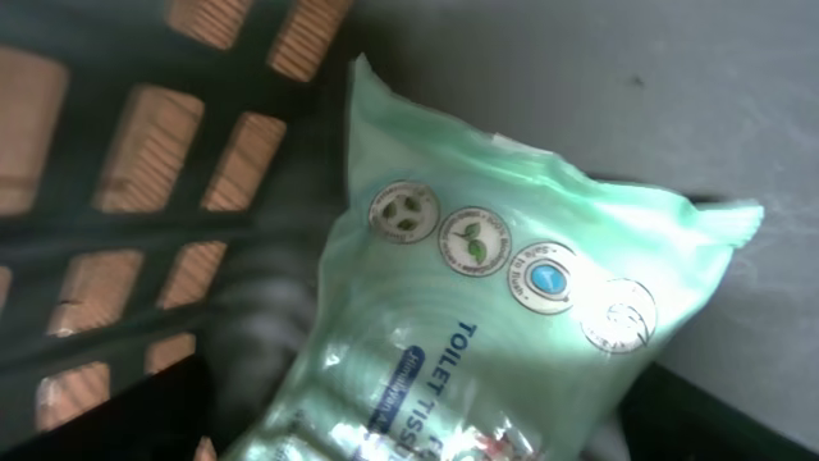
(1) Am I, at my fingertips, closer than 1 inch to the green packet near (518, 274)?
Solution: No
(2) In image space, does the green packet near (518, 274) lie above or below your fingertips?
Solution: Above
